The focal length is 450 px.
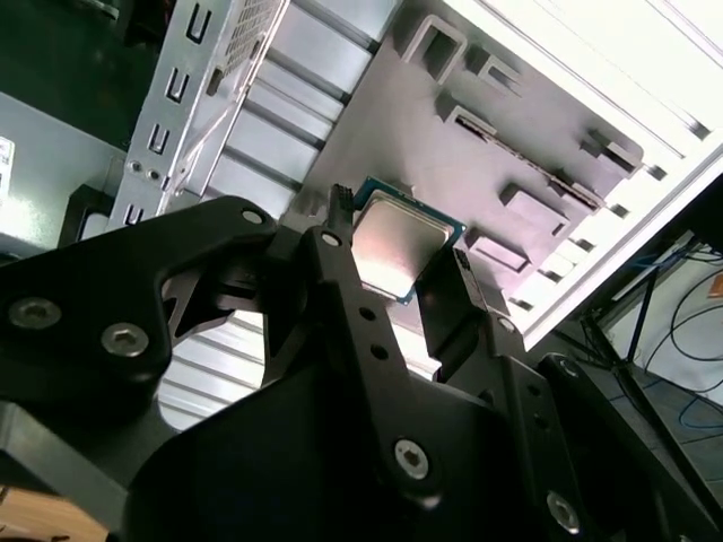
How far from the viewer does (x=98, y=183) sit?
0.189m

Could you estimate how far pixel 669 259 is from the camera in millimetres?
1134

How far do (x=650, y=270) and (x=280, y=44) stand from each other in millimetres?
1185

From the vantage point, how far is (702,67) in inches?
12.35

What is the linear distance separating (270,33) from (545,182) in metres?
0.232

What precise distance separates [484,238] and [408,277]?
0.778 feet

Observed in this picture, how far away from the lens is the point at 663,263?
1.140m

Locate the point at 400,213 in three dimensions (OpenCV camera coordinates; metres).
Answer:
(0.012, -0.017, 0.139)

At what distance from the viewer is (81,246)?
78 mm

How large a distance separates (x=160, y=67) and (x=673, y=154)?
376mm

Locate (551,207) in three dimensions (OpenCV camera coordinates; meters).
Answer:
(0.157, -0.050, 0.365)

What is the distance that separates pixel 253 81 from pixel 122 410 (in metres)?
0.298

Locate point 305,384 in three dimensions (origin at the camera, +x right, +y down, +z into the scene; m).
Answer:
(-0.009, 0.020, 0.076)

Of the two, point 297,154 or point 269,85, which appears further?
point 297,154

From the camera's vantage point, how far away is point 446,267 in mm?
146

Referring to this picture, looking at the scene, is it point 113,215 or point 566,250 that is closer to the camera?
point 113,215

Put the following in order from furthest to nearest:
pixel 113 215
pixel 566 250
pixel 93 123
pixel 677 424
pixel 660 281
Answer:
pixel 677 424 > pixel 660 281 > pixel 566 250 > pixel 93 123 > pixel 113 215

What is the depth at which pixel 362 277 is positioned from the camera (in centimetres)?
15.2

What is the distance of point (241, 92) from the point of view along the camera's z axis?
11.34 inches

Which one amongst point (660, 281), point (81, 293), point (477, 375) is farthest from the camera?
point (660, 281)

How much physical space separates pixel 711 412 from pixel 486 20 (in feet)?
7.436

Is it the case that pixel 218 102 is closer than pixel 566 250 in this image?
Yes

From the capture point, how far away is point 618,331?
1.397 metres
